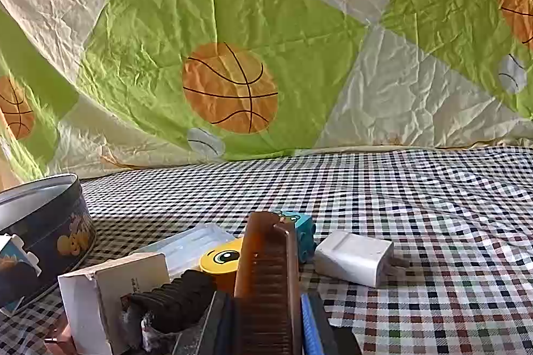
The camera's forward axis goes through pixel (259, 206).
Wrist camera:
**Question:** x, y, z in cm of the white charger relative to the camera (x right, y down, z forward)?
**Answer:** (6.1, 2.8, 20.9)

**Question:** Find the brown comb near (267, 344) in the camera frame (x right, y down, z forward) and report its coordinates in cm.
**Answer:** (0.1, 4.4, 10.6)

